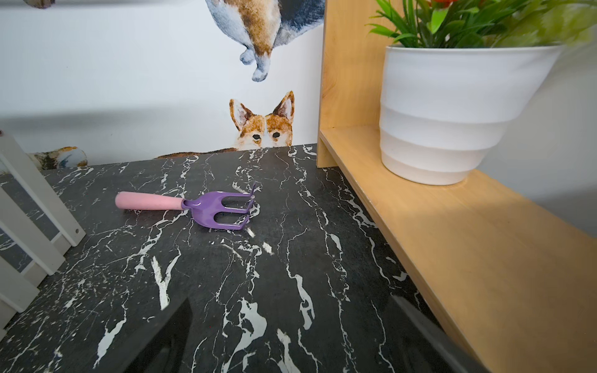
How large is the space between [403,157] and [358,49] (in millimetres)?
188

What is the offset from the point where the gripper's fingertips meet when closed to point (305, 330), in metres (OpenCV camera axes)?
(0.013, 0.068, 0.092)

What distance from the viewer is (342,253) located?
25.1cm

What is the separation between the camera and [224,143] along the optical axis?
1.635ft

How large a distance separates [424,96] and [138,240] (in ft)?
1.16

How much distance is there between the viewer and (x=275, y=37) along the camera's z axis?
0.41 m

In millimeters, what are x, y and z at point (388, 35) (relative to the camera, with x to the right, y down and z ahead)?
(93, -134, 195)

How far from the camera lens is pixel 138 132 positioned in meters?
0.46

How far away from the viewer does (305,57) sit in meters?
0.43

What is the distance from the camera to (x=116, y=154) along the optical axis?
1.553ft

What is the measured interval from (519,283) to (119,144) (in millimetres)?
639

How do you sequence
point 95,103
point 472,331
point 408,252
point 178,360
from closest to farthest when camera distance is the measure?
point 178,360
point 472,331
point 408,252
point 95,103

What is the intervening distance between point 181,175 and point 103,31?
0.26 m

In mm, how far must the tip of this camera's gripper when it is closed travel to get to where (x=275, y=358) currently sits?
111

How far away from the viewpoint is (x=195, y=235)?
10.96 inches

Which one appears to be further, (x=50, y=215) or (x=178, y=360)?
(x=50, y=215)

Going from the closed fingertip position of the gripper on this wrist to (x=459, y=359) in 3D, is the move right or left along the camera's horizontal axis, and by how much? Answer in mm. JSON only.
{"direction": "right", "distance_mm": 51}

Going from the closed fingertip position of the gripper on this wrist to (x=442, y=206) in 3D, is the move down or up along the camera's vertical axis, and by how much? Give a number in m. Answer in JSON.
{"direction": "up", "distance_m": 0.035}

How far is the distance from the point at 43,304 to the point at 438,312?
35.3 centimetres

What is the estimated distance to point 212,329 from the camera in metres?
0.19

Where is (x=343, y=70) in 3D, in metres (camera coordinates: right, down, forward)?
(0.083, -0.169, 0.320)

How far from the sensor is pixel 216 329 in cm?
19.0

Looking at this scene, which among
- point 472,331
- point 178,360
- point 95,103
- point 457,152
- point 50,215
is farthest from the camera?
point 95,103

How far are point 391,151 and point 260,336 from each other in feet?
0.71

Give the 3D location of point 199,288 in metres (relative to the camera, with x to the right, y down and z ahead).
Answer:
(-0.095, 0.097, 0.220)

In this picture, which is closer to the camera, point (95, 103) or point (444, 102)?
point (444, 102)

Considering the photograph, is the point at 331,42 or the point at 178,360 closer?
the point at 178,360
